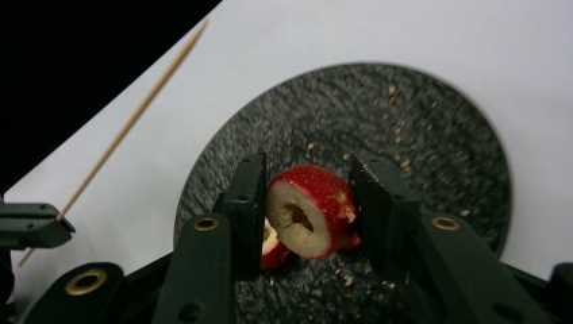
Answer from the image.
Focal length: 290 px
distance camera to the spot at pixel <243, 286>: 0.172 metres
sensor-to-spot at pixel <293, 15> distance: 0.372 metres
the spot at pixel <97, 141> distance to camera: 0.401 metres
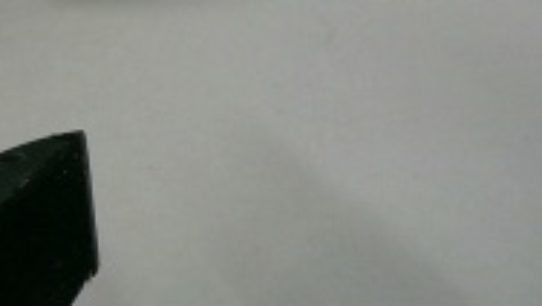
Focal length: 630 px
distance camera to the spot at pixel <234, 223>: 0.131 metres
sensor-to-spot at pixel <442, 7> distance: 0.144 metres
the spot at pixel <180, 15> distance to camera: 0.162 metres
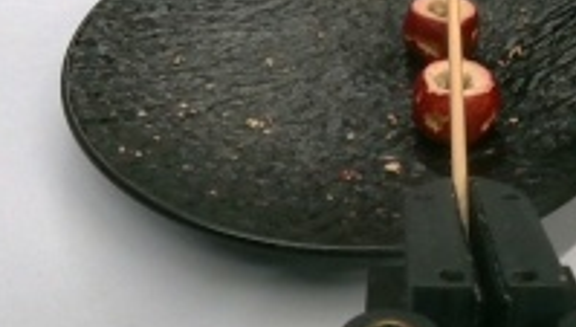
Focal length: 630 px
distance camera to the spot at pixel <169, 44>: 0.258 metres
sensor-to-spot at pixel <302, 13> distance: 0.280 metres
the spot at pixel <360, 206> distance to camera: 0.189 metres
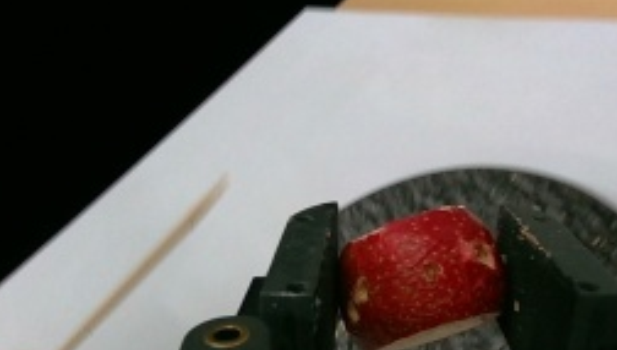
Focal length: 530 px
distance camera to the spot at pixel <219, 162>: 0.467 metres
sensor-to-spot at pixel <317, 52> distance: 0.520 metres
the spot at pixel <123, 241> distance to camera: 0.457 metres
